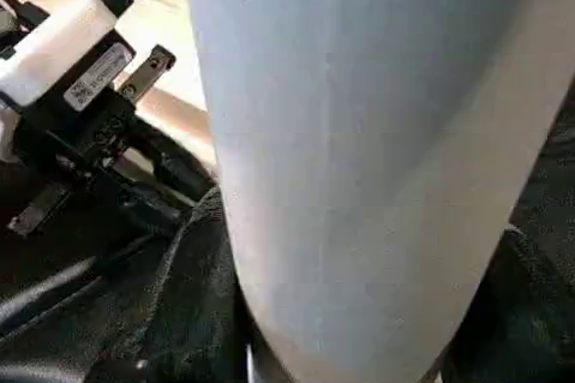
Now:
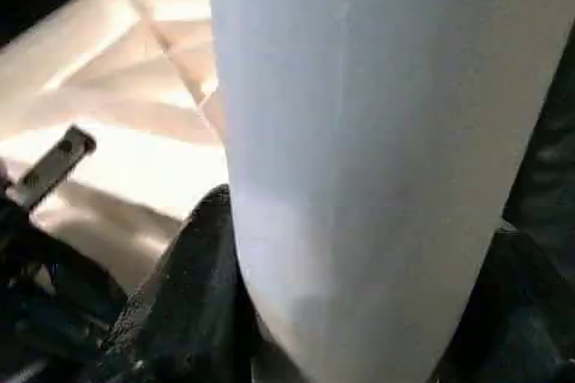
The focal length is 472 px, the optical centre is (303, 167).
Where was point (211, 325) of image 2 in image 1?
on the gripper
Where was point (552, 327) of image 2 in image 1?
on the gripper
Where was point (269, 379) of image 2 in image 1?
on the gripper
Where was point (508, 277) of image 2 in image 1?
on the gripper
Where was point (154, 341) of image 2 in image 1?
on the gripper
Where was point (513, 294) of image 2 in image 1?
on the gripper
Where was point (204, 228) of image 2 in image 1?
on the gripper
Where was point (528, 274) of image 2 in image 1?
on the gripper
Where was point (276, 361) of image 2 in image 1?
on the gripper
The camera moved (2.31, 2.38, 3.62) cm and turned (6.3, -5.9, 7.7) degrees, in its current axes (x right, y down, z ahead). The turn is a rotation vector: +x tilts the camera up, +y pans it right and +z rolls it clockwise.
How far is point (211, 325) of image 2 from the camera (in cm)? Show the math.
Match in image 1: it moves with the camera, so can't triangulate
Estimated depth ~ 6.3 cm
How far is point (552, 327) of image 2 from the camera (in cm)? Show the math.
Match in image 1: it moves with the camera, so can't triangulate
Estimated depth ~ 6.2 cm
